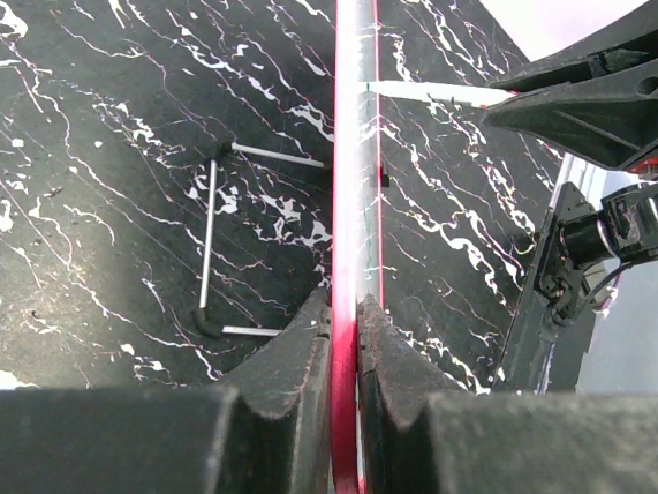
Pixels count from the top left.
The spot at pixel x=97, y=278 and the worktop at x=46, y=134 are 104mm apart.
Measured from the camera, the worktop at x=46, y=134 is 342mm away.
The spot at pixel x=97, y=278 has a depth from the camera of 335mm.
A string stretched from the spot at pixel x=456, y=156 to the spot at pixel x=534, y=30 would measure 301mm.
From where the picture was taken, the spot at pixel x=534, y=30 is about 716mm away.
The z-distance from the camera to the spot at pixel x=463, y=313 is 510mm.
The depth of the spot at pixel x=178, y=84 is 404mm.
